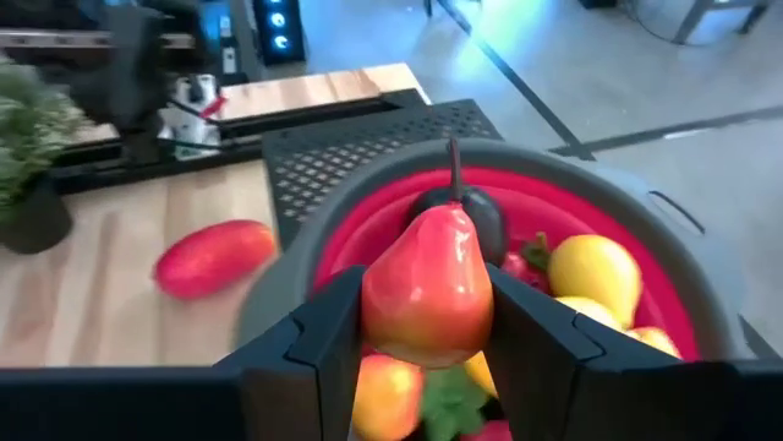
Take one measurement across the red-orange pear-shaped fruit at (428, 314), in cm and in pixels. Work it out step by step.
Real size ≈ 3.1 cm
Edge pixels: (405, 230), (443, 366)
Size in the image = √((443 − 405)² + (366 − 230)²) = 141 px
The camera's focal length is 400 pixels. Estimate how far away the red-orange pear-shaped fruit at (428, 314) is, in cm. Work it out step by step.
Distance from the camera = focal length × real size ÷ size in the image = 400 × 3.1 ÷ 141 = 8.8 cm
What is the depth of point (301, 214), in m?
0.31
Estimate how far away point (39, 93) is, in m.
0.36
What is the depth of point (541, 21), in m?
2.71
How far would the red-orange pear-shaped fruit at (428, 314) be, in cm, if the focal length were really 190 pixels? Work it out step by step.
Distance from the camera = focal length × real size ÷ size in the image = 190 × 3.1 ÷ 141 = 4.2 cm
